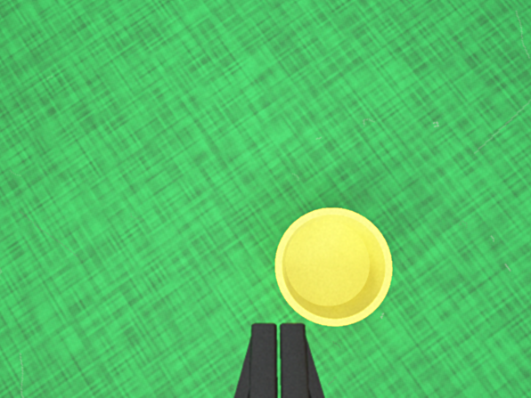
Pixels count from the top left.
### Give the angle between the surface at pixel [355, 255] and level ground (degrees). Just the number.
0

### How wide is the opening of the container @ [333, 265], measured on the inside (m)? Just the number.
0.042

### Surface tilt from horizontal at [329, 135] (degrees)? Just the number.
0

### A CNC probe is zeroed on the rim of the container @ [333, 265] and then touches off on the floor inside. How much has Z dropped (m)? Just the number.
0.020

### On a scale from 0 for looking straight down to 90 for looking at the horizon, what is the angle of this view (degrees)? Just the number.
6

